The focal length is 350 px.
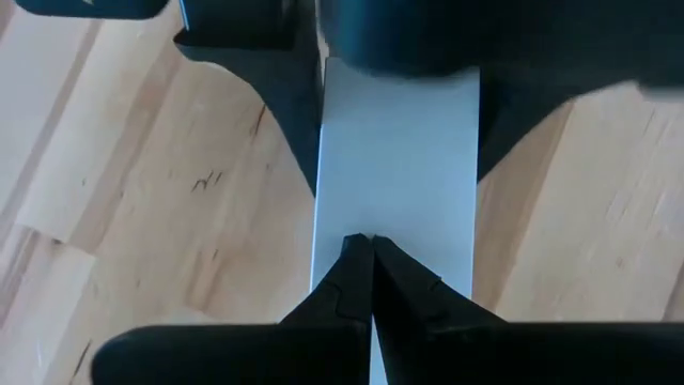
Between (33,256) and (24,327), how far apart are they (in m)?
0.029

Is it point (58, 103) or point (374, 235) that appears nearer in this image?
point (374, 235)

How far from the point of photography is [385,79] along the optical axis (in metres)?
0.106

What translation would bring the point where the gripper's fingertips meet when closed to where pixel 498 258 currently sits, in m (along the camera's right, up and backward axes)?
(0.047, -0.005, -0.018)

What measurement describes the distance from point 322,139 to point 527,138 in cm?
7.8

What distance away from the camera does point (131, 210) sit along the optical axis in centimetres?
13.4

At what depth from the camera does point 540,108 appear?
0.322 ft

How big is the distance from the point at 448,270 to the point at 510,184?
0.046 m

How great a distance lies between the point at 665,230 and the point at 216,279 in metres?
0.165

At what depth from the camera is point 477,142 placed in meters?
0.107

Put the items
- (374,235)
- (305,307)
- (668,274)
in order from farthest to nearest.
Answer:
(668,274)
(374,235)
(305,307)

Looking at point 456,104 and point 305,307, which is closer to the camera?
point 305,307

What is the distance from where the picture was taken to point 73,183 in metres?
0.135

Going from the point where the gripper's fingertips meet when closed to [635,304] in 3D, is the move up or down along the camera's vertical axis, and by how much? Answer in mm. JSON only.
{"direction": "down", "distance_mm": 22}

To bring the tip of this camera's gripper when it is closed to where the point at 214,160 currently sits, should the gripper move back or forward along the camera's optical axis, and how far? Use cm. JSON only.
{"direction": "forward", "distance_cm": 2.3}

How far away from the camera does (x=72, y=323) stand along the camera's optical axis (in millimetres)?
136

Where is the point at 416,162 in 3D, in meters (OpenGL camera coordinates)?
(0.023, 0.009, -0.106)

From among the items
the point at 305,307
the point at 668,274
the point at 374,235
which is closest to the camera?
the point at 305,307

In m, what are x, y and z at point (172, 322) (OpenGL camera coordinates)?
(-0.065, -0.050, -0.134)

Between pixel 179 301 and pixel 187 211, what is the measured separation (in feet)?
0.114

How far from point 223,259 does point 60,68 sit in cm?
9.8

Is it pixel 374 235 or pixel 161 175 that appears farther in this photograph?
pixel 161 175

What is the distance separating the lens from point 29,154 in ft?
0.446

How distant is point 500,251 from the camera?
127 millimetres

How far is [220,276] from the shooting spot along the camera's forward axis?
0.436 feet

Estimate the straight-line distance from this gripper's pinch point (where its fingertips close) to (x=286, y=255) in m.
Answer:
0.038

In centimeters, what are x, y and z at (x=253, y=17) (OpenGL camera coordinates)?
(-1.6, 3.3, -6.5)
